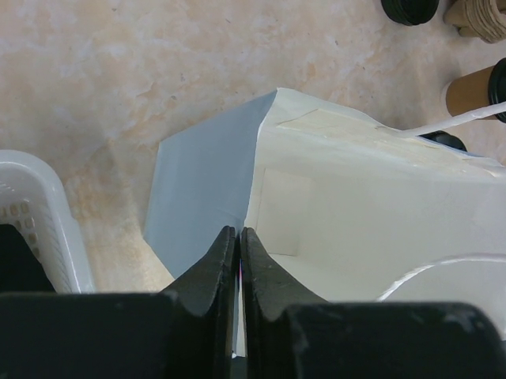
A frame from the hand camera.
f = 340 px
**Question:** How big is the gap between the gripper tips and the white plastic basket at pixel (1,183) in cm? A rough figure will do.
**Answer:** 25 cm

